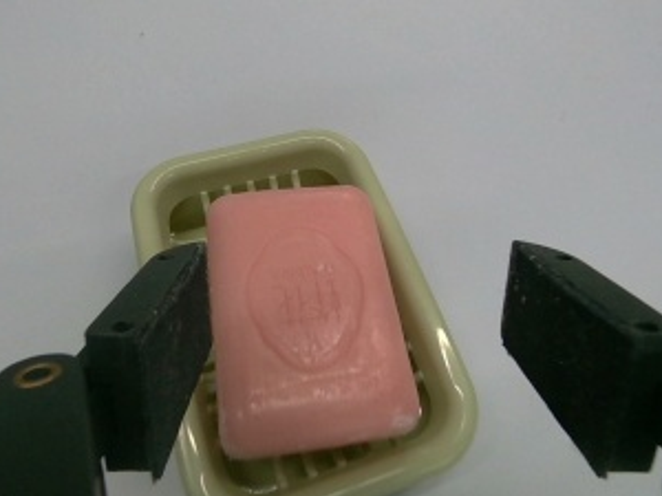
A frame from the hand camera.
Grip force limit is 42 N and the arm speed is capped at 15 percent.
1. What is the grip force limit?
The grip force limit is 42 N.
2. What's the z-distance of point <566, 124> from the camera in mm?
232
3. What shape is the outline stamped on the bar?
The stamped outline is an oval that narrows toward one end.
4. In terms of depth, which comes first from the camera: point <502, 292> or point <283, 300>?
point <283, 300>
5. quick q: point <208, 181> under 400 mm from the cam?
yes
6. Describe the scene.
A pink bar of soap rests in a pale green dish with a slotted bottom, on a plain light surface. Black gripper jaws are visible at the left and right edges of the view.
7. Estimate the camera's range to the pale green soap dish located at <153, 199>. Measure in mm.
158
